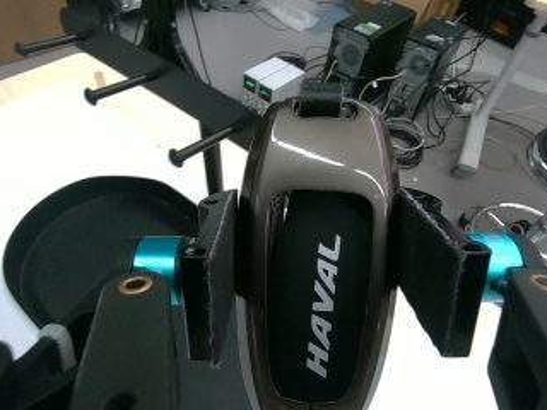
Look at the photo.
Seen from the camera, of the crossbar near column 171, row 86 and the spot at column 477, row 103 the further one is the spot at column 477, row 103.
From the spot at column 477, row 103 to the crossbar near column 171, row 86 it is 1901 mm.
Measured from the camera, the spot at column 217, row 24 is 2220 mm away.
